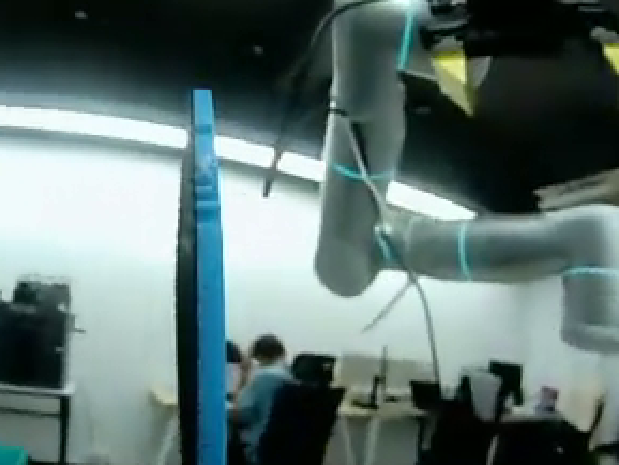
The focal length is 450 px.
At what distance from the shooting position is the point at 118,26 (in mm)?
2880

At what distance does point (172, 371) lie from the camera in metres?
2.963

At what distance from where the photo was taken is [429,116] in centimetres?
398.3

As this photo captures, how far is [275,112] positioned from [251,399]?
7.105 ft

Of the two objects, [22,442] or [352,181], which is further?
[22,442]

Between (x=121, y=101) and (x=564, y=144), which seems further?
(x=564, y=144)

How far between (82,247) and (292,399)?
6.040 feet

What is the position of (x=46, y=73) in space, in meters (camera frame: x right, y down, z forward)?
(-1.780, -1.261, 2.745)

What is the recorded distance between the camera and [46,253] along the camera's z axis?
2761 millimetres

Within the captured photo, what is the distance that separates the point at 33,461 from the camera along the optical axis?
93.61 inches

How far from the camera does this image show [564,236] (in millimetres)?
518

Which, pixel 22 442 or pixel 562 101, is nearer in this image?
pixel 22 442

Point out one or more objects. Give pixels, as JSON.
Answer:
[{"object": "insole", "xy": [206, 354]}]

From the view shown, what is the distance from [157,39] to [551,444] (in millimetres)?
4829

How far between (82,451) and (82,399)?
0.377m

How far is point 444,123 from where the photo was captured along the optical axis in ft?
13.291

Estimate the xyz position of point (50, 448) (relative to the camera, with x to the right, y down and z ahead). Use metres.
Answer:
(-1.757, 1.438, 2.460)

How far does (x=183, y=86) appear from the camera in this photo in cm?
315.6
